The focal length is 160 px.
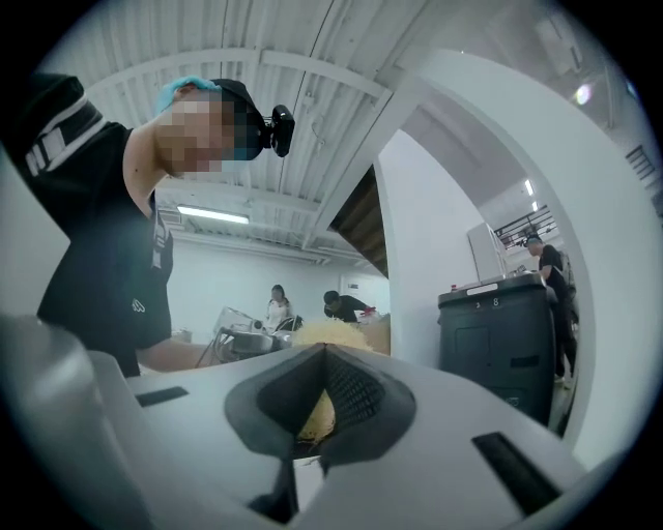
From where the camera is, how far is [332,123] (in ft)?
3.86

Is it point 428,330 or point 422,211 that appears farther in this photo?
point 422,211

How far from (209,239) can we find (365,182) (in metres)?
3.05

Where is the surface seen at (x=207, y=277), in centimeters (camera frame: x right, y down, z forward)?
(-238.7, 19.3, 266.2)

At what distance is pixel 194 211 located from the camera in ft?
6.16

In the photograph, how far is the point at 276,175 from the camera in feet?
5.86

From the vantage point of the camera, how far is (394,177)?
118.9 cm

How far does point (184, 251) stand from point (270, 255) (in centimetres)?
189.9

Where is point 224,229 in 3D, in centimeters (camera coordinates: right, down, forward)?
(-219.0, -82.8, 291.0)

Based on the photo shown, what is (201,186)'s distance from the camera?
175.3 centimetres

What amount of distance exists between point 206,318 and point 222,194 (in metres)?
2.22

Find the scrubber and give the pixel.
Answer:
[318,413]

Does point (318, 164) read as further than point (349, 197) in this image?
No

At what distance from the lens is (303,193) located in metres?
2.08

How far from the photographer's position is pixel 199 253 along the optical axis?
2.73 meters

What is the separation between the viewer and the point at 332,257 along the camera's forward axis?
3498 mm

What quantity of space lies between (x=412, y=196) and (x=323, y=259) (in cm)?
248.5

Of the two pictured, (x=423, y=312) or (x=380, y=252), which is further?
(x=380, y=252)
